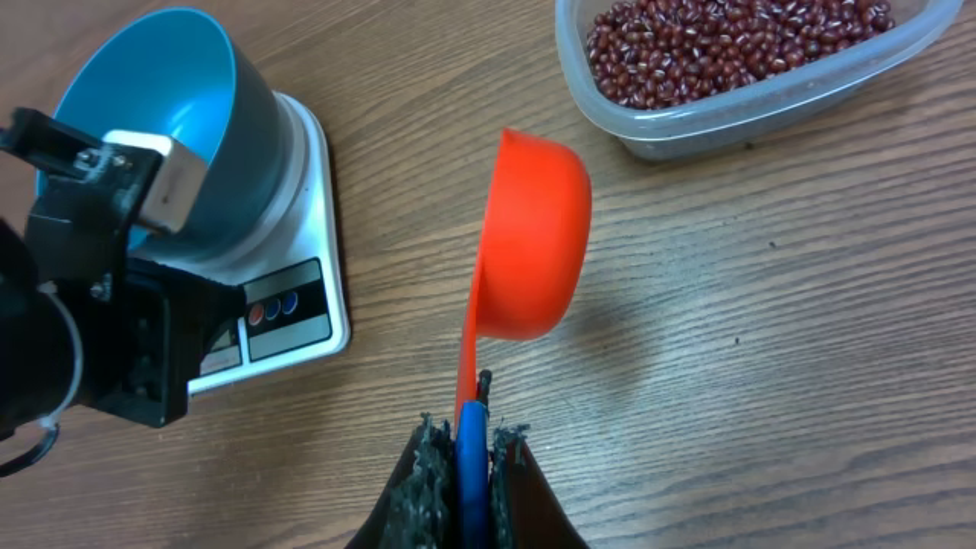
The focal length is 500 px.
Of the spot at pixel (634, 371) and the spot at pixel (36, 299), the spot at pixel (634, 371) is lower.
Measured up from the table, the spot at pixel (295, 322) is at 18 mm.
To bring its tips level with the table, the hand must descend 182 mm.
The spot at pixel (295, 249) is 23 mm above the table.
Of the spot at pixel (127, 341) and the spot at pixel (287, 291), the spot at pixel (287, 291) is lower.
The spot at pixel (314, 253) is 22 mm above the table.
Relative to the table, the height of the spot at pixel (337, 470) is 0 mm.
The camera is 276 mm above the table.
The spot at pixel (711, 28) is 46 mm above the table.
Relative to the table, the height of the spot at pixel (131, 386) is 117 mm.
